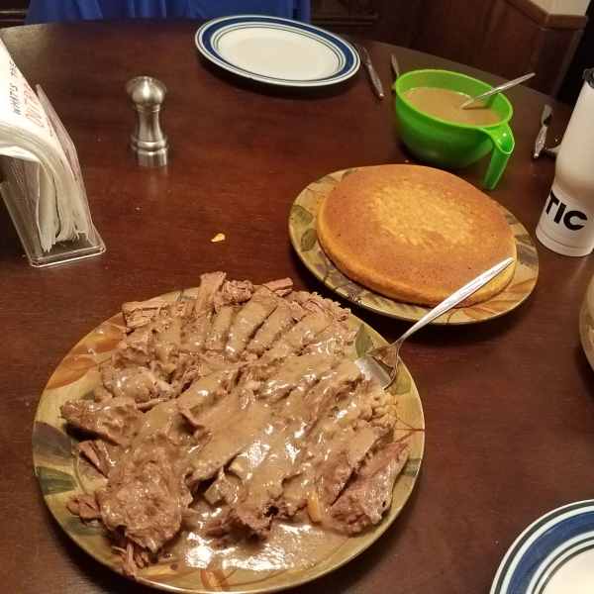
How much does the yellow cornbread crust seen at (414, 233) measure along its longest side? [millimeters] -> It measures roughly 215 mm.
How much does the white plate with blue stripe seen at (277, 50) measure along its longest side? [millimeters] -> It measures roughly 243 mm.
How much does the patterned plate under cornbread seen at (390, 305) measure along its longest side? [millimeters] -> It measures roughly 255 mm.
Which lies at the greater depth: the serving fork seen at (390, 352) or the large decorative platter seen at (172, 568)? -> It would be the serving fork.
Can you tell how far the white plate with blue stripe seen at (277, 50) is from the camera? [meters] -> 1.318 m or so.
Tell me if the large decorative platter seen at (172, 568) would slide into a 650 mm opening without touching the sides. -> Yes.
